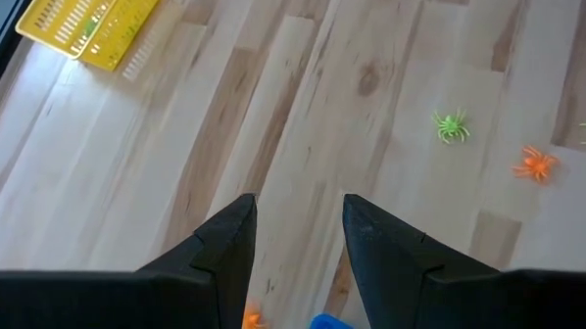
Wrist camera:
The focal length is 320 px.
The light green spider trinket at [452, 129] — depth, in metres?
0.277 m
Looking at the image, does the yellow basket at [88, 11] sit to the right of the end effector? Write 1 for yes and 0 for no.
0
Tell me which way, left or right, the TCP should go for the light green spider trinket at [452, 129].
Right
how far till the fingertips are even with the yellow basket at [88, 11]
(in metres)
0.350 m
